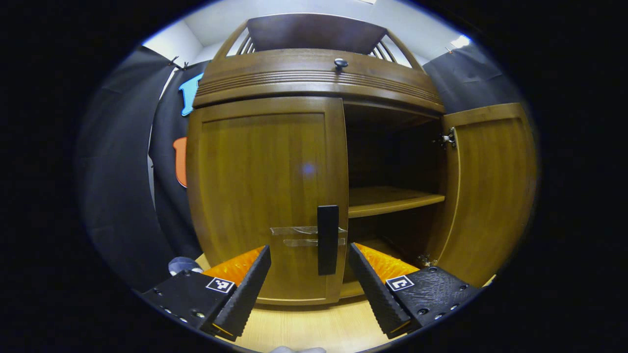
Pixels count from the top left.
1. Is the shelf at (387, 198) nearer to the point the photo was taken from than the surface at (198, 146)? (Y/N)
N
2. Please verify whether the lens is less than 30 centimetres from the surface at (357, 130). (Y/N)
N
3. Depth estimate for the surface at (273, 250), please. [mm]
231 millimetres
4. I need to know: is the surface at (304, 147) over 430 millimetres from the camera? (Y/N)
N
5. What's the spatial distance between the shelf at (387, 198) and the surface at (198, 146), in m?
0.380 metres
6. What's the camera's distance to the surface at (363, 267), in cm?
10.2 centimetres
